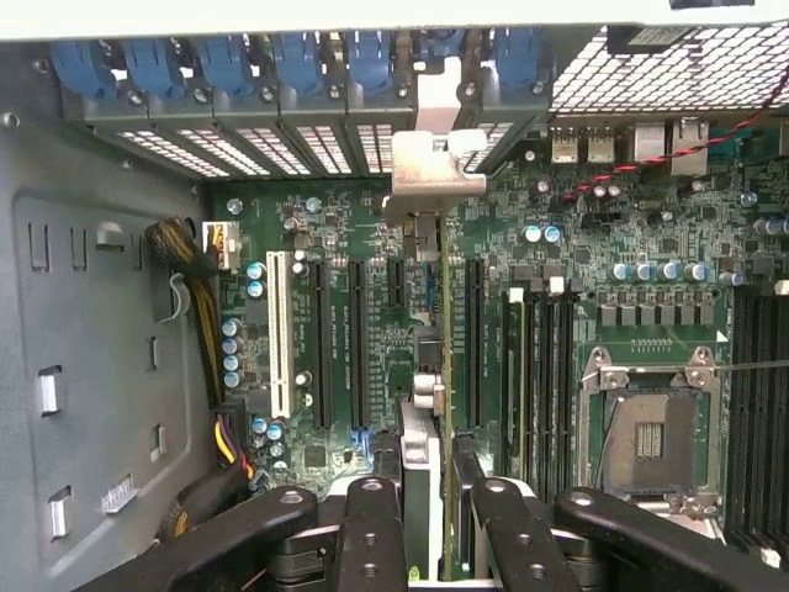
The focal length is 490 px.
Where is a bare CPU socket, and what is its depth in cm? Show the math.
Position in the image: (649, 431)
Edge pixels: (648, 494), (653, 393)
Span in pixels = sqrt((653 - 648)**2 + (494 - 393)**2) = 101 px
True span ~ 5.6 cm
Depth = focal length * true span / span in pixels = 490 * 5.6 / 101 = 27.2 cm
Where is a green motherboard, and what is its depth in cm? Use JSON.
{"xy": [370, 320], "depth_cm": 26.0}
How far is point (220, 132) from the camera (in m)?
0.163
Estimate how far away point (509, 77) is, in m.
0.137
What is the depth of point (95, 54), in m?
0.133
